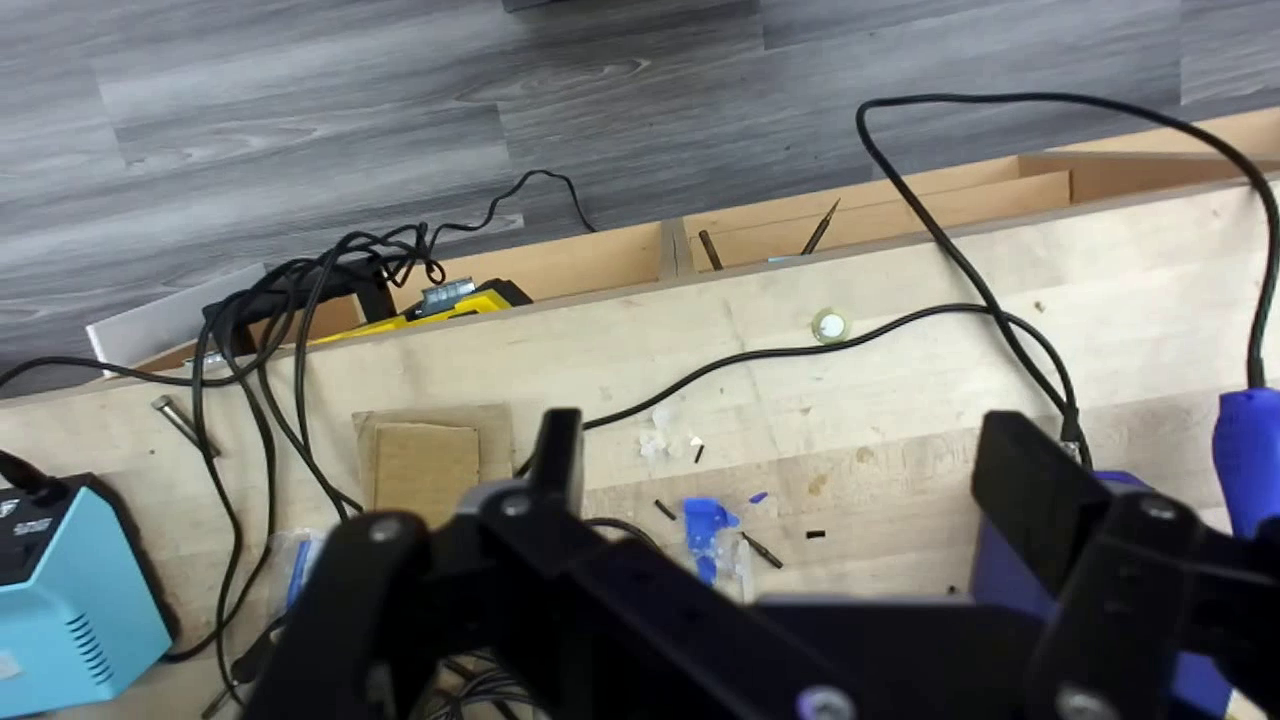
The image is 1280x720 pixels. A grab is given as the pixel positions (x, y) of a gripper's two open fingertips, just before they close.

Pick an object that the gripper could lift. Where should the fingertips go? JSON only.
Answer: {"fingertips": [[986, 346], [1038, 309]]}

